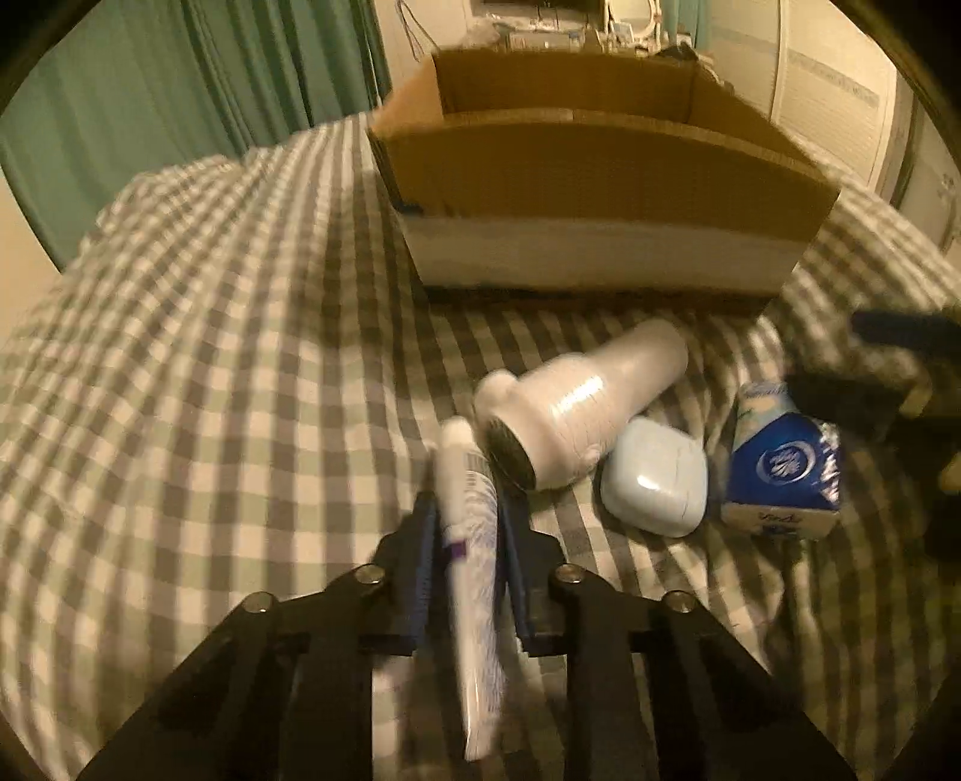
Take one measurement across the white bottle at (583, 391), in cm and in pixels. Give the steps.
Real size ≈ 4.0 cm
Edges: (571, 353), (605, 455)
Size in the image = √((605 − 571)² + (455 − 353)²) = 108 px
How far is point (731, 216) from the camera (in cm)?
13.0
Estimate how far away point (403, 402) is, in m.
0.172
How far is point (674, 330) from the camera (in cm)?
15.2
